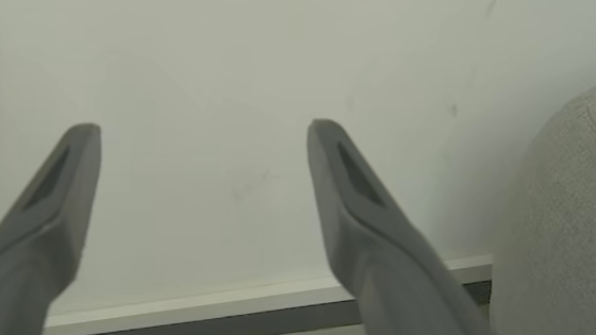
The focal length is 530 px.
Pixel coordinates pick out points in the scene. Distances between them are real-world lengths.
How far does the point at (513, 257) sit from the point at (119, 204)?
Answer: 0.317 meters
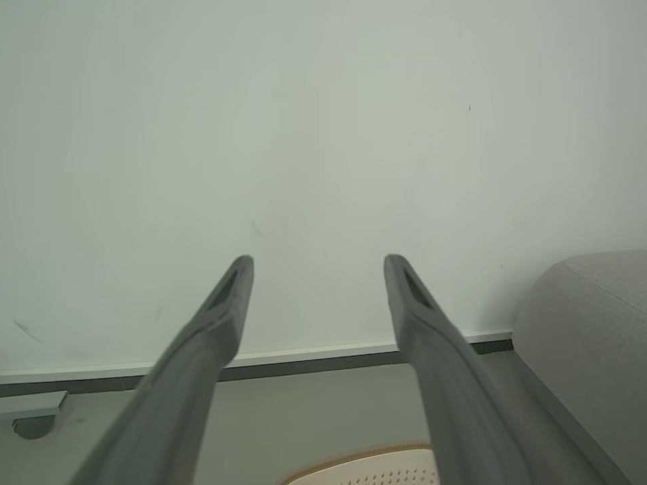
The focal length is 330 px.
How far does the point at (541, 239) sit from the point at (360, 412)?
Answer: 0.524 meters
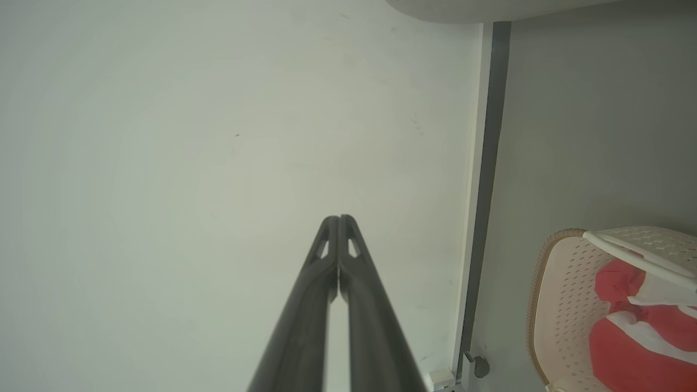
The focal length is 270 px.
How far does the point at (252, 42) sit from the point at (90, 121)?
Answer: 0.310 meters
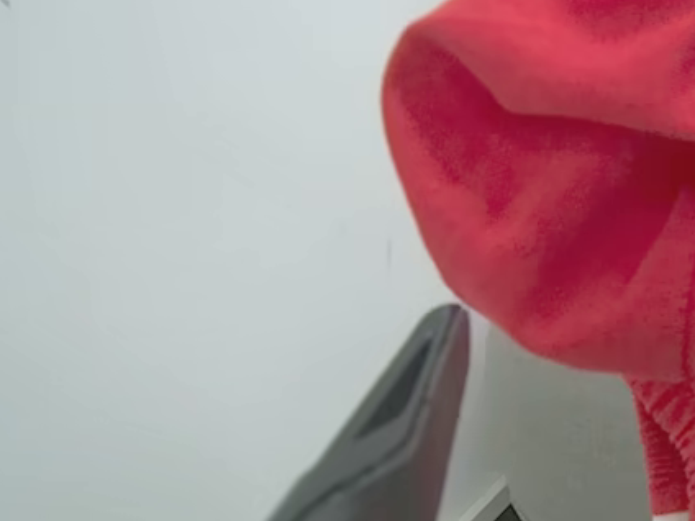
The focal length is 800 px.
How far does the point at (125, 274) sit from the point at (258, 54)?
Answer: 0.176 meters
